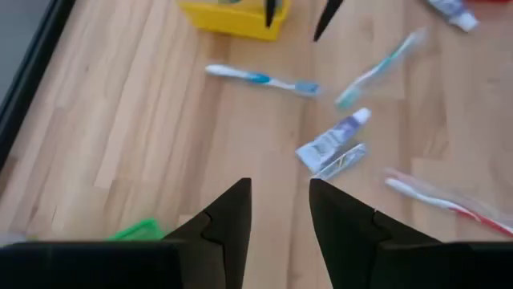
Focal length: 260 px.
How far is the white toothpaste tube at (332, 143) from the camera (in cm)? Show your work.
Real size ≈ 9.8 cm
Opposite edges: (304, 163), (366, 121)
Size in the image = √((366 - 304)² + (163 - 121)²) = 75 px
Depth = focal length × real size / size in the image = 260 × 9.8 / 75 = 34.0 cm
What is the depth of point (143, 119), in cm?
34.9
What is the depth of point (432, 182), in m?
0.305
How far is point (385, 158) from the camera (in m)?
0.316
